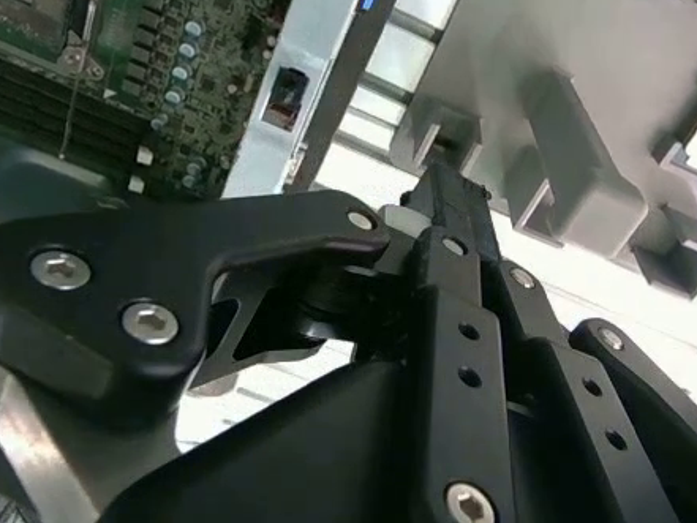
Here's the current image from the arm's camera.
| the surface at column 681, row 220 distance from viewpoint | 36 cm |
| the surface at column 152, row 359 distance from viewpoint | 7 cm |
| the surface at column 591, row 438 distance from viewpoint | 8 cm |
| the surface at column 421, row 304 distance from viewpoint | 10 cm |
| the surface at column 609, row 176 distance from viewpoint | 23 cm |
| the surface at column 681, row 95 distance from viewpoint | 33 cm |
